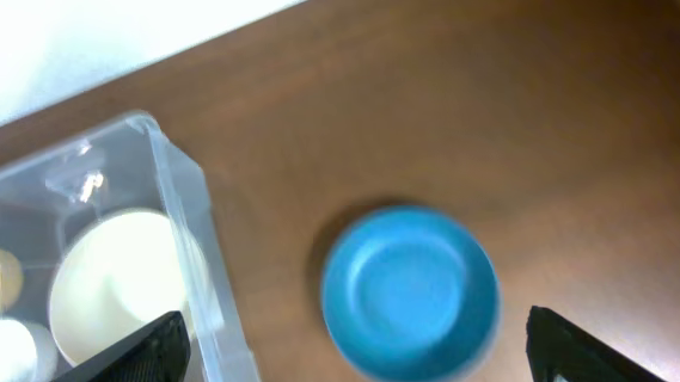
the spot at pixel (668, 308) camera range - 17in
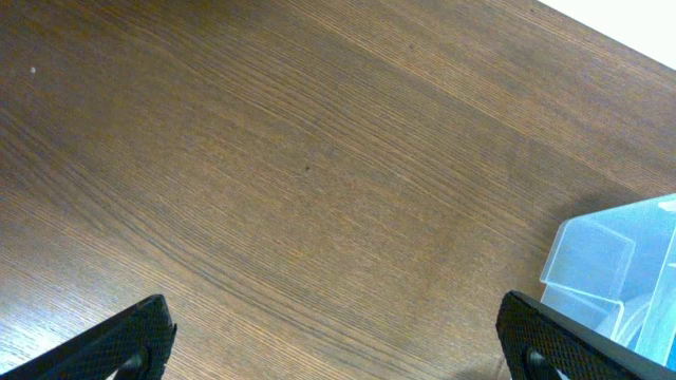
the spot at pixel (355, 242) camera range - 13in
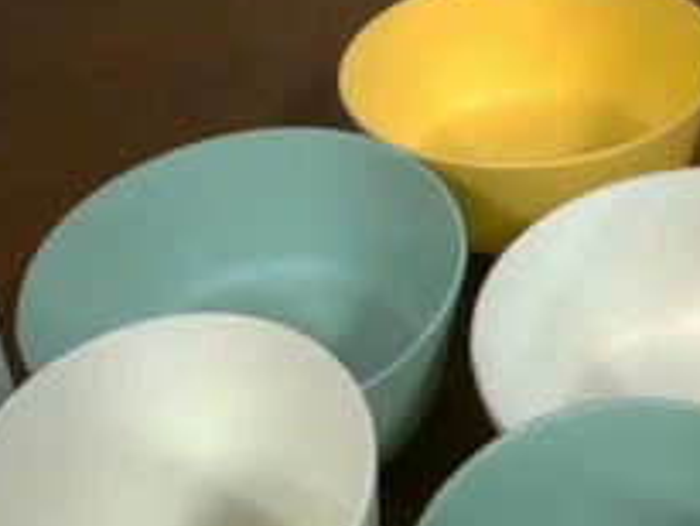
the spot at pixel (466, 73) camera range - 16in
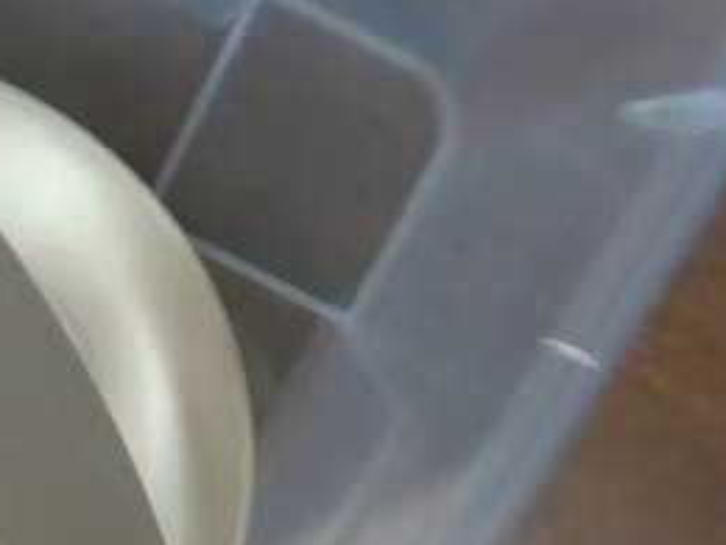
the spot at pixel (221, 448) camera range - 9in
